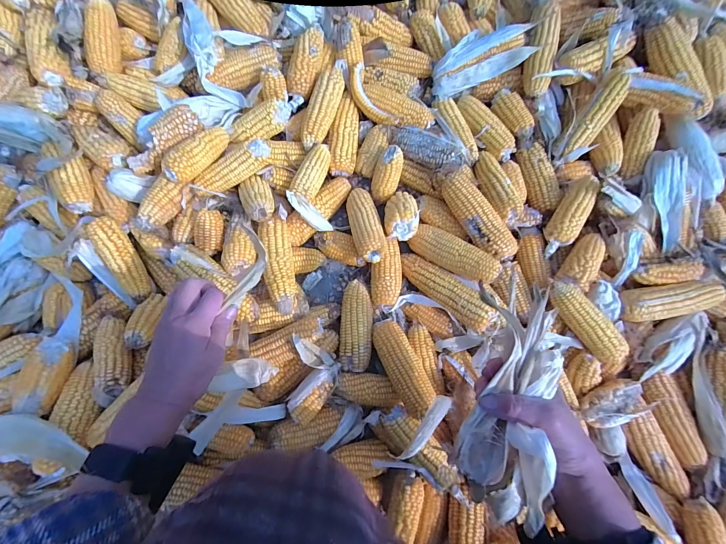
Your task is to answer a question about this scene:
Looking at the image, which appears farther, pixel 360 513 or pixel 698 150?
pixel 698 150

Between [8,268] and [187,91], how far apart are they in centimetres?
41.4

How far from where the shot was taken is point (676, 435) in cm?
52.3

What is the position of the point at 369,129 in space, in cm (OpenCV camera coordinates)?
(1.2, -26.0, 62.1)

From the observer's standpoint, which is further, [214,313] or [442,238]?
[442,238]

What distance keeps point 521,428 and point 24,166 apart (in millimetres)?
773

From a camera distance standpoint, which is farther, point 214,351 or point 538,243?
point 538,243

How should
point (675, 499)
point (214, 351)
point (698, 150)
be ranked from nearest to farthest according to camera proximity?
point (214, 351) < point (675, 499) < point (698, 150)

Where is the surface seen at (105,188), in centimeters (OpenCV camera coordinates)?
(-41.2, -13.3, 54.5)

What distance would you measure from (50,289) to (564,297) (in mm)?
793

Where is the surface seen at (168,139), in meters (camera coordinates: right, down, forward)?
(-0.292, -0.199, 0.512)

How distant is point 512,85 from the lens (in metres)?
0.631

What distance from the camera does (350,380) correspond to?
1.673ft

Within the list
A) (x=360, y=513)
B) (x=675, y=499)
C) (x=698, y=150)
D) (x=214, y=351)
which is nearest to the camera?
(x=360, y=513)

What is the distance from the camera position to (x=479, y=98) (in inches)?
25.47

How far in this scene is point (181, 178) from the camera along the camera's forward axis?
48.9 cm

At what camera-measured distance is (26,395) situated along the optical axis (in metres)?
0.436

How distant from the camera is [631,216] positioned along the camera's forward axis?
0.556 metres

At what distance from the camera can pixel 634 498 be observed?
499 mm

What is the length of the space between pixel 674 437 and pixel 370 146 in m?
0.668

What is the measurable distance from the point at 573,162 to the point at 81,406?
33.45 inches

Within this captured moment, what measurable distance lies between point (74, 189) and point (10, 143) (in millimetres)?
135

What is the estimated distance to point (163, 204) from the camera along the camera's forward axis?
19.87 inches
